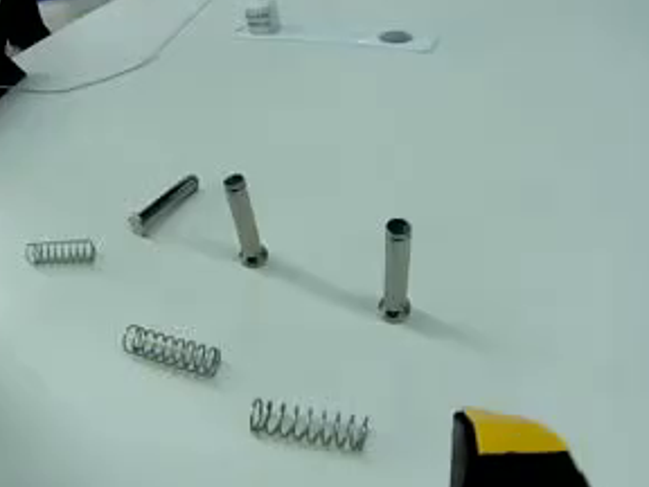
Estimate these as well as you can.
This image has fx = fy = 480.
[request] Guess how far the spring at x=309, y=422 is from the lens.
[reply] ~0.197 m.
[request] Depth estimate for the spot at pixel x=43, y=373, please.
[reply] ~0.223 m.
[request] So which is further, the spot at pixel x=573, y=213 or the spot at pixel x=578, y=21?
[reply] The spot at pixel x=578, y=21.
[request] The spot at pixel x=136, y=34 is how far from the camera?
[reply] ~0.633 m.
